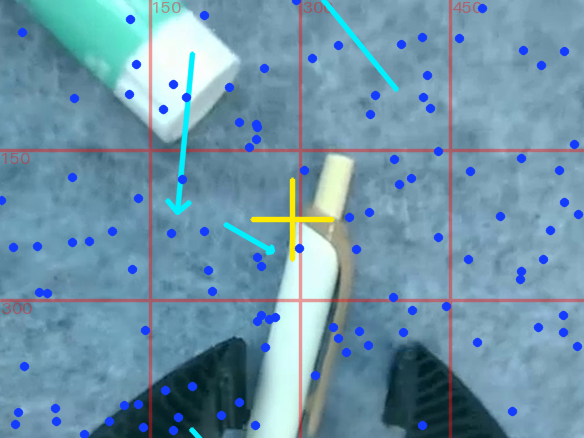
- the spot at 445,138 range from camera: 4.4 in
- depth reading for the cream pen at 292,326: 4.6 in
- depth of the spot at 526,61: 4.3 in
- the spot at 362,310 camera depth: 4.7 in
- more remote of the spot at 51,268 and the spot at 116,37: the spot at 51,268
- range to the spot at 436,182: 4.5 in
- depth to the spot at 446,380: 4.2 in
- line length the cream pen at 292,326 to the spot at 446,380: 1.3 in
